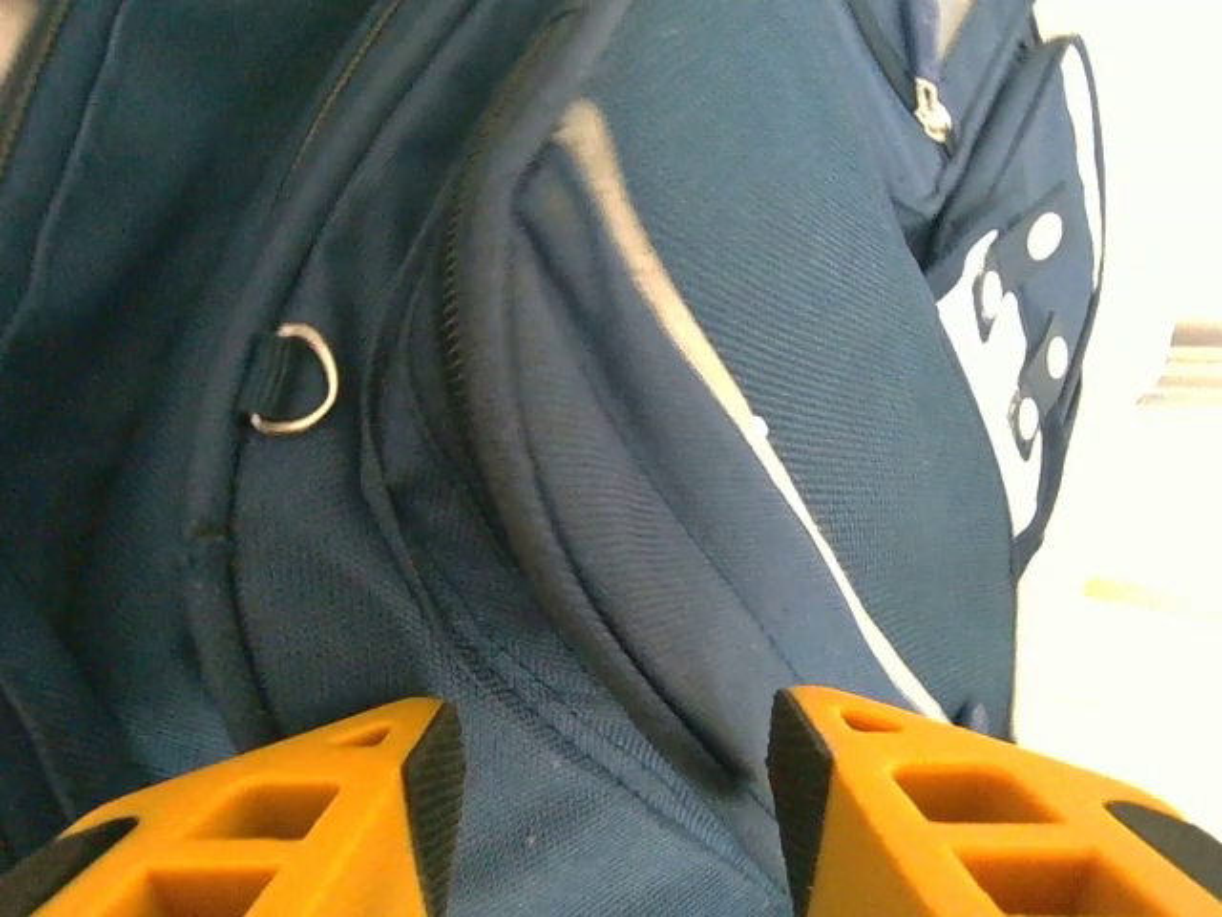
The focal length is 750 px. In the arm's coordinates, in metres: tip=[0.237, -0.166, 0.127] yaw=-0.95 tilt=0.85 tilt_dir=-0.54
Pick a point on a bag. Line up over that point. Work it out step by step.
Bag: at (524, 362)
Where the gripper would land: (572, 707)
Error right in the picture ≈ -0.007 m
Error up in the picture ≈ 0.045 m
Picture right, in the arm's axes = (cos(yaw), sin(yaw)) = (cos(-0.95), sin(-0.95)) = (0.582, -0.813)
Picture up, in the arm's axes = (-sin(yaw), cos(yaw)) = (0.813, 0.582)
Move = error right · picture right + error up · picture up = -0.007 · (0.582, -0.813) + 0.045 · (0.813, 0.582) = (0.033, 0.032) m
New position = tip + move = (0.237, -0.166) + (0.033, 0.032) = (0.270, -0.134) m
Length of the move = √(0.033² + 0.032²) = 0.046 m
Lined up before moving (within 0.02 m)? 0.046 ≥ 0.02, so no
